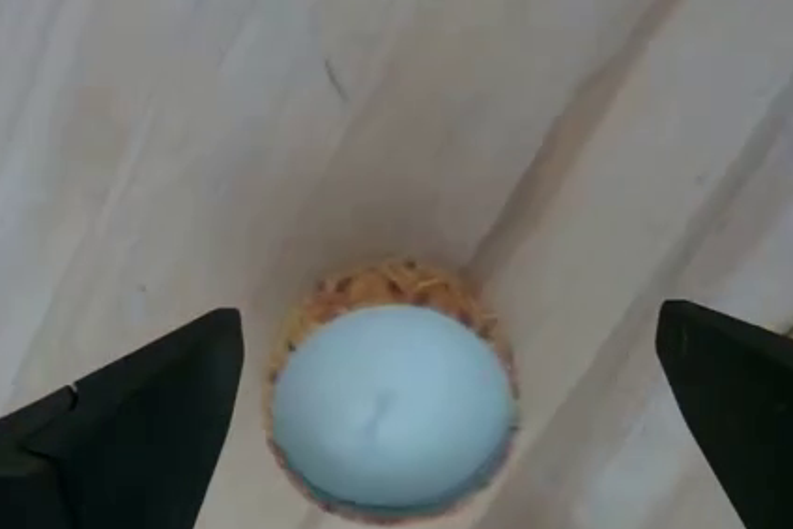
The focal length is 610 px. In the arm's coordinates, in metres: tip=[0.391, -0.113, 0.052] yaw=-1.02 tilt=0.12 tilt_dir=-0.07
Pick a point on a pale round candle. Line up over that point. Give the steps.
Pale round candle: pixel (391, 393)
Going straight down, the gripper lands at: (414, 238)
Offset right in the picture ≈ -0.008 m
Offset up in the picture ≈ -0.028 m
Picture right, in the arm's axes = (cos(yaw), sin(yaw)) = (cos(-1.02), sin(-1.02)) = (0.523, -0.852)
Picture up, in the arm's axes = (-sin(yaw), cos(yaw)) = (0.852, 0.523)
Move = offset right × picture right + offset up × picture up = -0.008 × (0.523, -0.852) + (-0.028) × (0.852, 0.523) = (-0.028, -0.008) m
Goal = tip + move = (0.391, -0.113) + (-0.028, -0.008) = (0.363, -0.121) m
Length of the move = √((-0.028)² + (-0.008)²) = 0.029 m
Lined up to begin with (within 0.02 m)? 0.029 ≥ 0.02, so no
